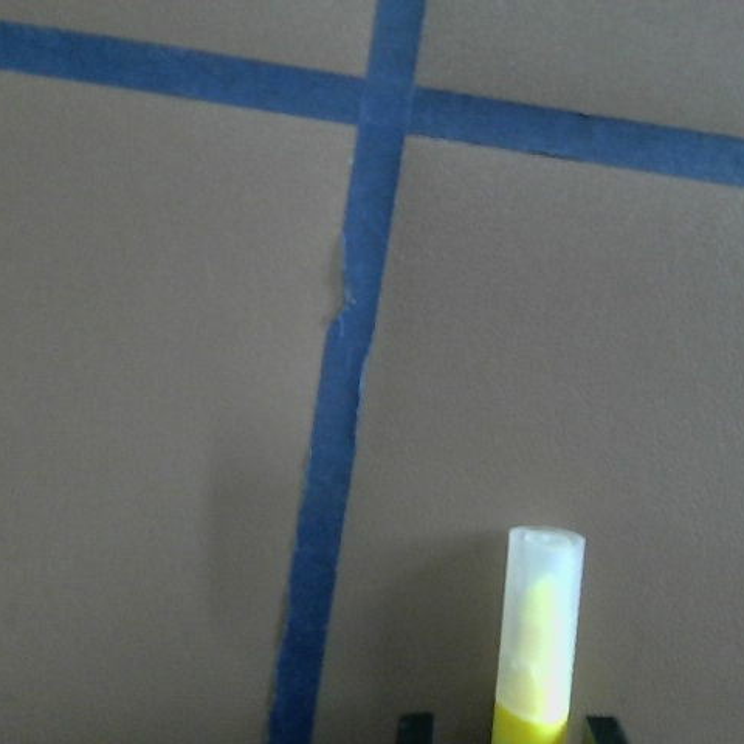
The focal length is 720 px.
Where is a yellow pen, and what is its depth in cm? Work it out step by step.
Position in the image: (544, 561)
Opposite edges: (502, 633), (574, 640)
Span in the image = sqrt((574 - 502)^2 + (640 - 633)^2) = 72 px
True span ≈ 1.5 cm
Distance from the camera = focal length * true span / span in the image = 720 * 1.5 / 72 = 15.0 cm
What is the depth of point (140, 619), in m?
0.156
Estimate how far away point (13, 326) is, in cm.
15.3
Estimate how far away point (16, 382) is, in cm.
15.3
